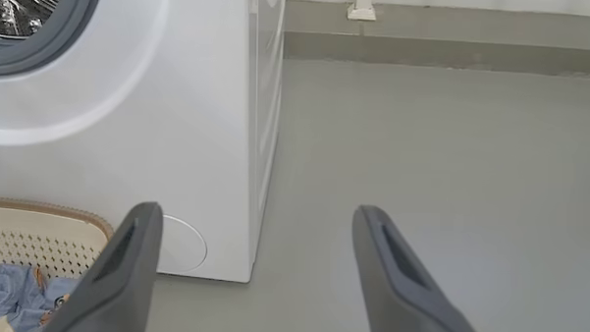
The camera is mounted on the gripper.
depth from camera for the spot at (228,187)
[centimetres] Use a full sentence.

The spot at (228,187) sits 50.5 cm from the camera.

I'm trying to tell which is farther from the camera, the spot at (312,23) or the spot at (513,164). Use a full sentence.

Between the spot at (312,23) and the spot at (513,164), the more distant from the lens is the spot at (312,23).

Tell me the distance from the camera to the spot at (382,60). [centimetres] Use a full sentence.

The distance between the lens and the spot at (382,60) is 117.1 cm.

